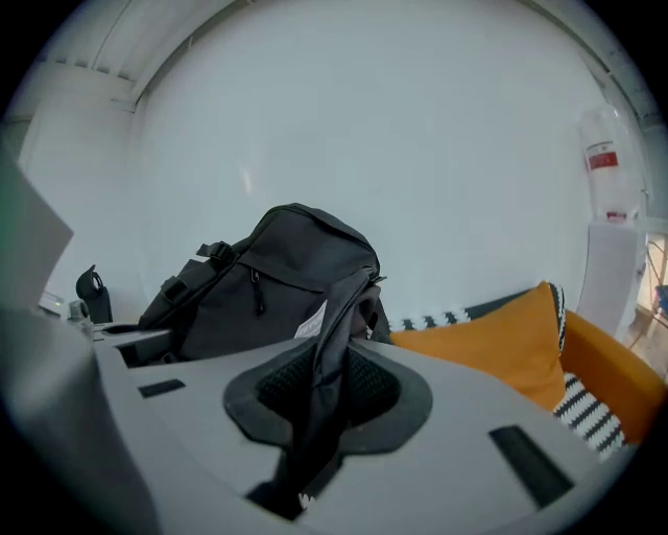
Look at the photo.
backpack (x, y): <276, 282>
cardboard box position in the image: cardboard box not found
